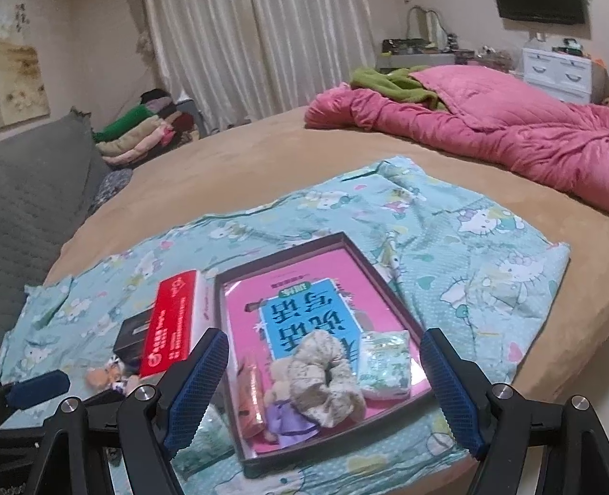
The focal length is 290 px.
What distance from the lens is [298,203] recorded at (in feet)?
2.21

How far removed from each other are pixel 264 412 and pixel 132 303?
410mm

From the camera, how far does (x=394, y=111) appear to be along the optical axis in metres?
0.88

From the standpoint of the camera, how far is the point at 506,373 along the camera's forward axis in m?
0.23

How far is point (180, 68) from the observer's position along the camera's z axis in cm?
223.8

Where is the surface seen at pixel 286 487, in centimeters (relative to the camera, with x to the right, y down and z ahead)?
(-2.3, 23.0, 21.3)

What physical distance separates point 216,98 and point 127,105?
0.90 meters

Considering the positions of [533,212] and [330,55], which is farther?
[330,55]

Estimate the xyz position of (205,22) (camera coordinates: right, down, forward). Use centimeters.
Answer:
(-98.3, -212.3, 206.9)

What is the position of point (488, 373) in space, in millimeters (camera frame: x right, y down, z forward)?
(192, 134, 245)

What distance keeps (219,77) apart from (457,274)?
9.328 ft

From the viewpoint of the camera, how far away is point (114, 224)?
0.90 meters

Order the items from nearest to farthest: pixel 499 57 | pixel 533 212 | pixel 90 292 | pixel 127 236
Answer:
pixel 533 212 → pixel 90 292 → pixel 127 236 → pixel 499 57

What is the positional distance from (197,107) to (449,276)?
111.44 inches

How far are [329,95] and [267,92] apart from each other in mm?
1826

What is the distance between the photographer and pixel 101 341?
44.2 centimetres

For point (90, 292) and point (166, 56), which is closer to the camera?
point (90, 292)

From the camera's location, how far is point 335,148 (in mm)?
946

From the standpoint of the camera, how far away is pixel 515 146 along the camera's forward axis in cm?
54.3

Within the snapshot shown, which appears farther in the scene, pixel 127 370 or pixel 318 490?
pixel 127 370

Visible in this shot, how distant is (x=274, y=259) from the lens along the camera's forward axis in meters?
0.48

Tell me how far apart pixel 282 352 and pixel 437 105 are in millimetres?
977

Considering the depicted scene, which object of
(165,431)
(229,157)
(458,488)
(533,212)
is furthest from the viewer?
(229,157)
